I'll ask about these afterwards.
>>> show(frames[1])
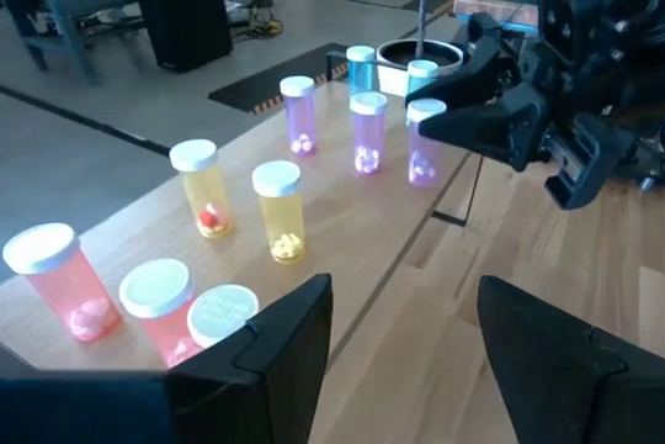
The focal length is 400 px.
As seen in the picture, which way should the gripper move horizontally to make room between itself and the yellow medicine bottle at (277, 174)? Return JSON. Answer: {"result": "right"}
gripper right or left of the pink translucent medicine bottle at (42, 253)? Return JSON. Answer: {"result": "right"}
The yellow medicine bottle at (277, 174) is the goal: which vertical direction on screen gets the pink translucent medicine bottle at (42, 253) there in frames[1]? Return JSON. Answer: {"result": "up"}
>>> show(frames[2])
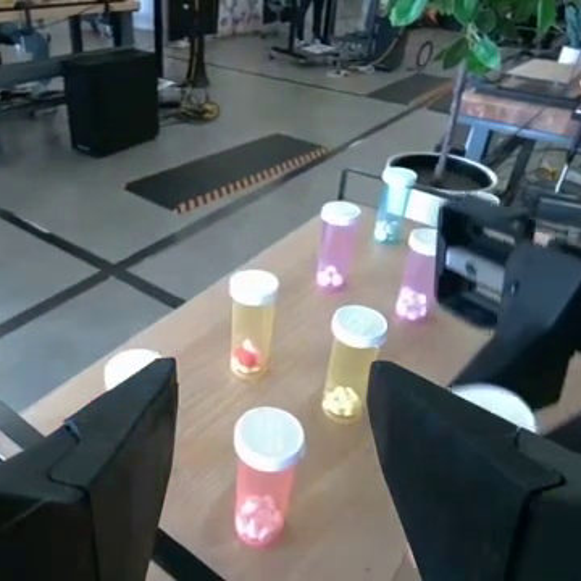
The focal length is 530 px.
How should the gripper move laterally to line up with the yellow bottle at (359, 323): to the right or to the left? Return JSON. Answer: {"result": "right"}
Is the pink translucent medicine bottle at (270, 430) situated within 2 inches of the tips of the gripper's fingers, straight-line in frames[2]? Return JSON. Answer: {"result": false}
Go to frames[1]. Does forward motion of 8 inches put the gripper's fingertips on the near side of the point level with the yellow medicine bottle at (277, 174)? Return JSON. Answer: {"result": false}
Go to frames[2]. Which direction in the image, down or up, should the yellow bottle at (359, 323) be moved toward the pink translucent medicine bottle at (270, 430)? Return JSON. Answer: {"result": "down"}
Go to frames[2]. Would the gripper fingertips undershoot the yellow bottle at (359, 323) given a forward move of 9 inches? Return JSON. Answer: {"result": false}
